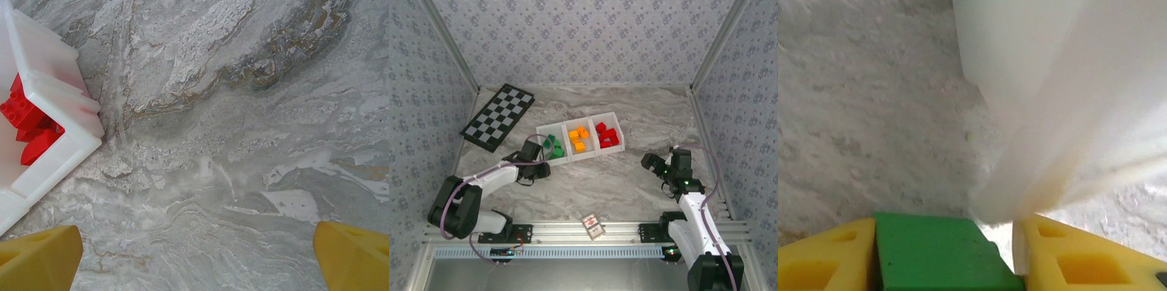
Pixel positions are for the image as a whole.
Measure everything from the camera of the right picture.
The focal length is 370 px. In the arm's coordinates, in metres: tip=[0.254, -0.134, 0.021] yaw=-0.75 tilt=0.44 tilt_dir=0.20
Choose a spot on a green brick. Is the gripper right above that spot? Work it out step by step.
Green brick: at (943, 273)
Spot straight below the gripper: (943, 238)
Offset right in the image: about -0.005 m
Offset up in the image: about 0.002 m
Image right, in the arm's axes = (cos(yaw), sin(yaw)) = (cos(-0.75), sin(-0.75)) = (0.732, -0.682)
Image up, in the arm's axes = (-sin(yaw), cos(yaw)) = (0.682, 0.732)
Move = offset right * image right + offset up * image up = -0.005 * (0.732, -0.682) + 0.002 * (0.682, 0.732) = (-0.002, 0.005) m
Goal = tip + move = (0.254, -0.134) + (-0.002, 0.005) = (0.252, -0.129) m
Length of the move = sqrt((-0.002)^2 + 0.005^2) = 0.005 m
Lined up (within 0.02 m)? 0.005 < 0.02, so yes
